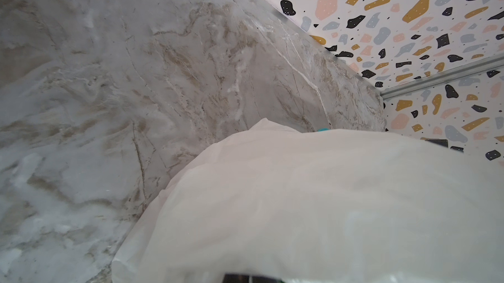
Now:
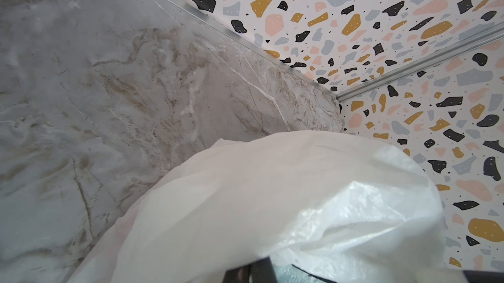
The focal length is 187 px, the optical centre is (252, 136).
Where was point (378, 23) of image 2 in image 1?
[450, 8]
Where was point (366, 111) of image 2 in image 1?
[414, 112]
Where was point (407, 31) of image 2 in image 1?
[486, 20]
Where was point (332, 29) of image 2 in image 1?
[391, 14]
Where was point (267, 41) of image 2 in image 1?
[316, 25]
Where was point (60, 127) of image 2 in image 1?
[124, 89]
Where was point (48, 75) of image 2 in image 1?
[117, 39]
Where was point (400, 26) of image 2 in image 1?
[478, 13]
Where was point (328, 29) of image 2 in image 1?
[386, 15]
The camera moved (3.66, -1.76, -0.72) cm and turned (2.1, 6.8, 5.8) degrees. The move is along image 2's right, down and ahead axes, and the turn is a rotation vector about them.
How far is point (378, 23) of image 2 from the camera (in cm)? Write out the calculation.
Same point in image 1: (450, 8)
Lens distortion: small, but non-square pixels can throw off triangulation
Depth by eye ≈ 49.2 cm
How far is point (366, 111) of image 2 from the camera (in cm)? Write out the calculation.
Same point in image 1: (414, 112)
Lens distortion: small
Without the rotation = (414, 112) rotated by (-2.1, -6.8, -5.8) degrees = (375, 107)
Parallax in x = 375 - 366 = 9 px, too small to triangulate
Depth by eye ≈ 77.1 cm
